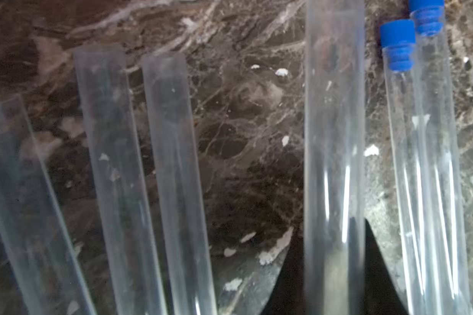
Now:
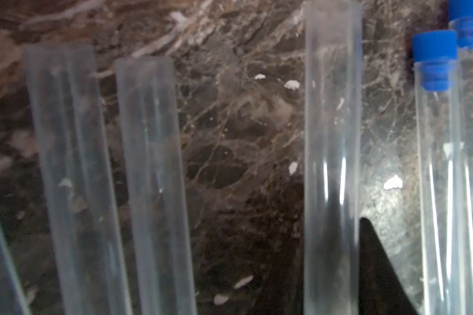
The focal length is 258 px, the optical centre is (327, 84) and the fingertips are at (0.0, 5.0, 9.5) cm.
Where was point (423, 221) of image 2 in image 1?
[398, 183]
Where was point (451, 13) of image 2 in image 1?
[411, 6]
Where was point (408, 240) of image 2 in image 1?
[386, 200]
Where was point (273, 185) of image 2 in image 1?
[270, 155]
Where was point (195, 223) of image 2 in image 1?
[207, 188]
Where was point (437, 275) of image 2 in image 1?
[412, 229]
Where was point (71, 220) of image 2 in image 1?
[109, 187]
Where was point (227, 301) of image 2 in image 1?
[235, 253]
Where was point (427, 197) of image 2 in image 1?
[399, 163]
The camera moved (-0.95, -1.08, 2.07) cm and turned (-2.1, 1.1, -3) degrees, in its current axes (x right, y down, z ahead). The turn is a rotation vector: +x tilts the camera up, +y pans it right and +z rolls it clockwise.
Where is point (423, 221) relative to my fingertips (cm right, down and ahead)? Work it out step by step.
Match in image 1: (398, 183)
Lens distortion: small
Corrected for the turn = (398, 183) rotated by (2.1, -1.1, 3) degrees = (387, 175)
Disparity in y = 175 - 221 = -46 px
Pixels from centre = 175 - 84 = 91 px
Depth = (focal length * move down - pixels from centre * move ahead) / disparity = (258 * (-1.08) - 91 * 2.07) / (-46) = (-278.64 - 188.37) / (-46) = -467.01 / (-46) = 10.2 cm
Right of the camera ≈ 3.8 cm
Down from the camera ≈ 5.1 cm
From the fingertips = (right, down, depth) - fingertips = (3.8, 5.1, 10.2) - (0.0, 5.0, 9.5) = (3.8, 0.1, 0.7) cm
Between the fingers? maybe
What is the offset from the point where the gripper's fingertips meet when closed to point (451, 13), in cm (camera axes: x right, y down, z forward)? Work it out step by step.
Match in image 1: (411, 6)
Lens distortion: small
Corrected for the turn = (411, 6) rotated by (2.1, -1.1, 3) degrees = (411, 1)
Disparity in x = 411 - 451 = -40 px
Pixels from centre = 411 - 327 = 84 px
Depth = (focal length * move right - pixels from centre * move ahead) / disparity = (258 * (-0.95) - 84 * 2.07) / (-40) = (-245.1 - 173.88) / (-40) = -418.98 / (-40) = 10.5 cm
Right of the camera ≈ 5.1 cm
Down from the camera ≈ -2.7 cm
From the fingertips = (right, down, depth) - fingertips = (5.1, -2.7, 10.5) - (0.0, 5.0, 9.5) = (5.1, -7.7, 1.0) cm
Between the fingers? no
